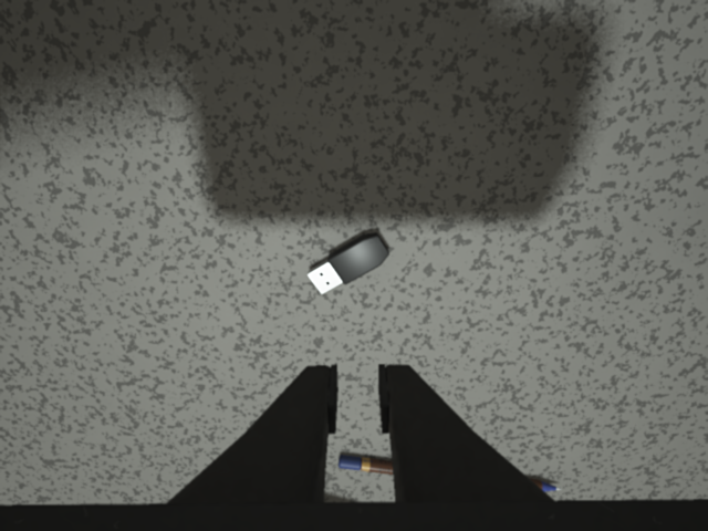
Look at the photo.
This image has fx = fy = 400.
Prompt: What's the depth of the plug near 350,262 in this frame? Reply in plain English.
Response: Approximately 0.180 metres.

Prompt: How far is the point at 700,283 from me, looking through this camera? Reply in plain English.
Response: 0.188 metres or so.

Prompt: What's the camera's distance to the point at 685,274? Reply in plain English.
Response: 0.186 metres.

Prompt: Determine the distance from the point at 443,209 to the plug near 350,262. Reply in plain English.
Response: Best guess: 0.047 metres.

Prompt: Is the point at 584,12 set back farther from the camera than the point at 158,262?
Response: no

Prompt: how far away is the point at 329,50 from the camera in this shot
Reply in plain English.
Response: Maybe 0.152 metres.

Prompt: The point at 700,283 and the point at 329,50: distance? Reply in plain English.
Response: Looks like 0.197 metres.

